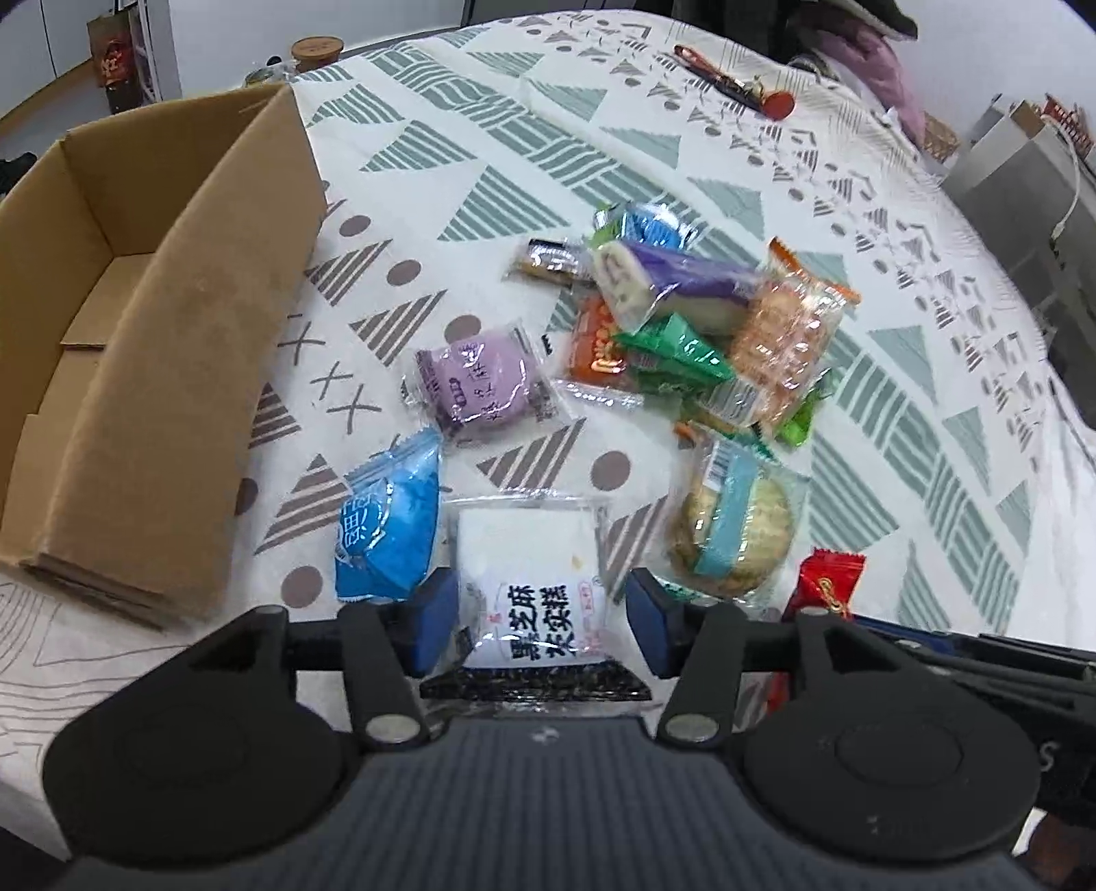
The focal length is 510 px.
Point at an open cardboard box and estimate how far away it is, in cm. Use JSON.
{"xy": [138, 343], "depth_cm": 9.9}
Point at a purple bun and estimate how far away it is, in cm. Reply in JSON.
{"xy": [480, 381], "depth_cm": 19.5}
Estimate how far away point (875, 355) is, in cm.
27.3
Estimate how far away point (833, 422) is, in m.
0.242
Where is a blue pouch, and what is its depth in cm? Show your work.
Position in the image: (391, 532)
Edge pixels: (340, 510), (438, 518)
Span in pixels = √((438 - 340)² + (518 - 510)²) = 98 px
True span ≈ 3.3 cm
Distance = focal length · true span / span in pixels = 510 · 3.3 / 98 = 17.2 cm
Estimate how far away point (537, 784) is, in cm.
5.1
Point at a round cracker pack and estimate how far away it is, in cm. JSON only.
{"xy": [733, 532], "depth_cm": 17.3}
